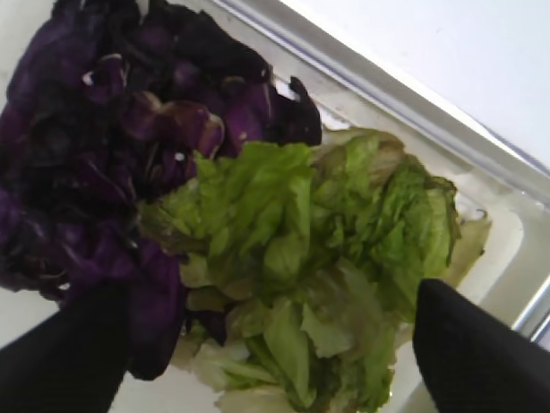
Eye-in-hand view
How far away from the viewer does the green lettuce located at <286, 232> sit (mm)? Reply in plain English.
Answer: Along the camera's viewing axis, the green lettuce located at <286, 232> is 142 mm out.
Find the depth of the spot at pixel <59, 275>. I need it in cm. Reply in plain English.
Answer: Looking through the camera, the spot at pixel <59, 275> is about 16.5 cm away.
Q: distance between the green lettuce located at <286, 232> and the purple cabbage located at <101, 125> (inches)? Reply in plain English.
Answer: The Euclidean distance from the green lettuce located at <286, 232> to the purple cabbage located at <101, 125> measures 3.0 in.
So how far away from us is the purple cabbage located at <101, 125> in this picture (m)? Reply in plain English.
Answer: Seen from the camera, the purple cabbage located at <101, 125> lies at a depth of 0.155 m.
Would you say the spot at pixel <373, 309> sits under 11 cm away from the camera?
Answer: no
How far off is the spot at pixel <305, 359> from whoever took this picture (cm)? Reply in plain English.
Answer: The distance between the lens and the spot at pixel <305, 359> is 15.4 cm.
